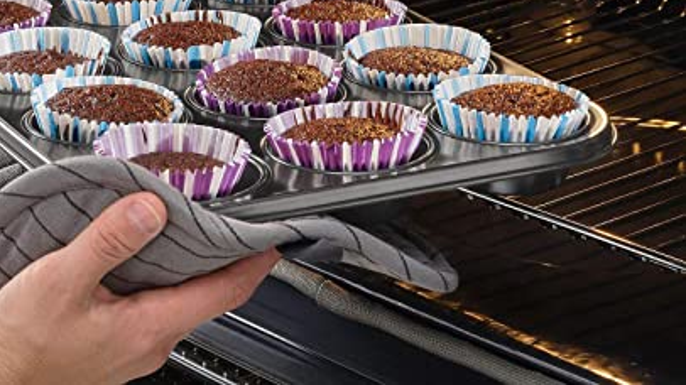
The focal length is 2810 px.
Q1. Looking at this picture, how long is the striped paper cupcake liner at (506, 122) (feet)? Return JSON.
A1. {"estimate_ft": 0.2}

Q2. Need the paper muffin liner at (348, 151)'s length. Give it in feet. Return JSON.
A2. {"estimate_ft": 0.2}

